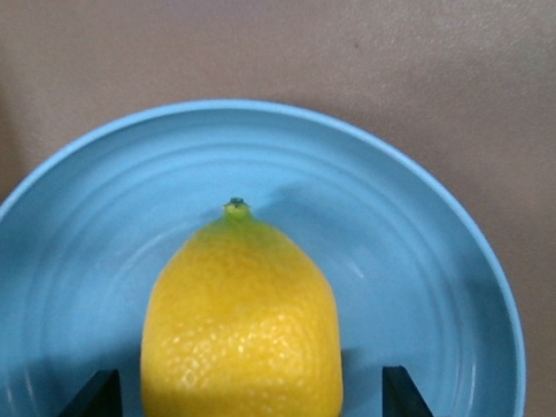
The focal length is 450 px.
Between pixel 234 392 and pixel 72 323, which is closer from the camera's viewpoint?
pixel 234 392

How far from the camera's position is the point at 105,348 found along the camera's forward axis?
16.7 centimetres

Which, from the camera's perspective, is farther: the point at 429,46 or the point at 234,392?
the point at 429,46

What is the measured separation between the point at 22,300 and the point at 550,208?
19.3 cm

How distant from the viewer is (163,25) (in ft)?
0.51

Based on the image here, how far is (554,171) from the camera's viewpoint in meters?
0.16

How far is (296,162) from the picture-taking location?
146mm

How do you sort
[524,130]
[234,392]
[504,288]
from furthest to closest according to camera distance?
1. [524,130]
2. [504,288]
3. [234,392]

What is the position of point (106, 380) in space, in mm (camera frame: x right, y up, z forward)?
(-54, -54, 138)

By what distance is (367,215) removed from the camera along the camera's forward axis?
0.15 meters

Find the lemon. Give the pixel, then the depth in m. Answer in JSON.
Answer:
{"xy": [244, 353], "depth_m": 0.110}

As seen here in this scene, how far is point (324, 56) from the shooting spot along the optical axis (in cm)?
15.6

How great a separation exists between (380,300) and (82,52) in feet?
0.45

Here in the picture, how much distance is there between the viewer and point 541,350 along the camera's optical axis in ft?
0.56

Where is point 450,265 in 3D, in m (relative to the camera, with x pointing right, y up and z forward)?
(0.058, -0.019, 0.147)

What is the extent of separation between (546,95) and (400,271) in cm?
8.1

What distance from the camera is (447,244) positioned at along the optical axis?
0.14m

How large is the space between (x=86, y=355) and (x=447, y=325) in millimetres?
133
